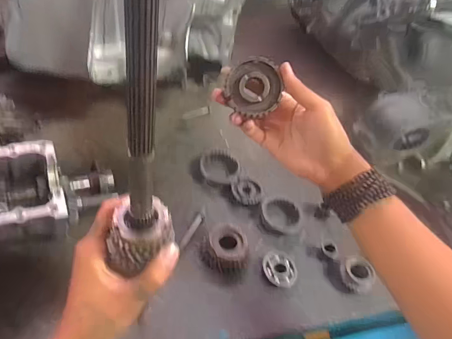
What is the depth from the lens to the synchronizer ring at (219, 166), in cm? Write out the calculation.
Edge pixels: (198, 168), (240, 168)
Physical span across the view ≈ 8.3 cm
Span in the image = 240 − 198 = 42 px
Focal length ≈ 350 px
Distance = focal length × physical span / span in the image = 350 × 8.3 / 42 = 69.2 cm
